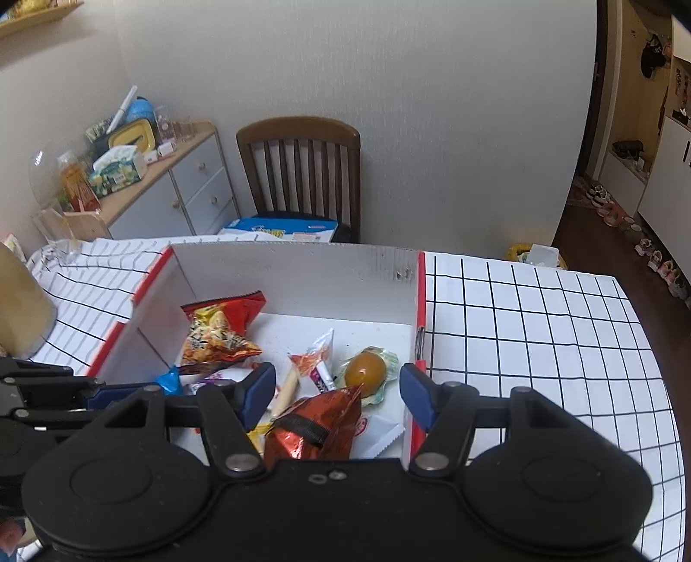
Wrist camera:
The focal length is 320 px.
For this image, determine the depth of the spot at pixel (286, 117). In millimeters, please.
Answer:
896 mm.
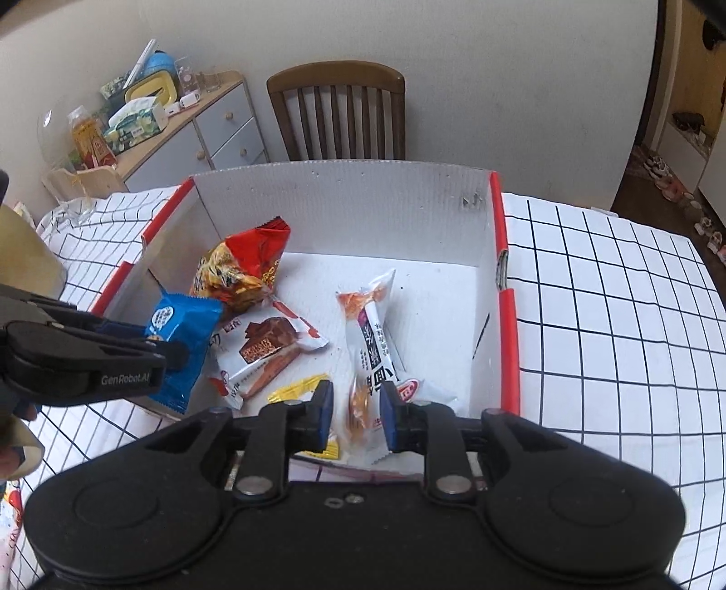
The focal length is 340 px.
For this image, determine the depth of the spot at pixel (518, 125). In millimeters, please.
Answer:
825 mm.
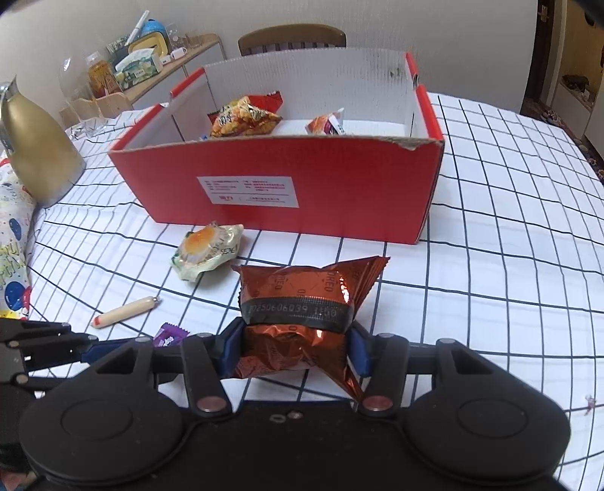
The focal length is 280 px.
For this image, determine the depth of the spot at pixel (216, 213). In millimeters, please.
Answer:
250 mm.
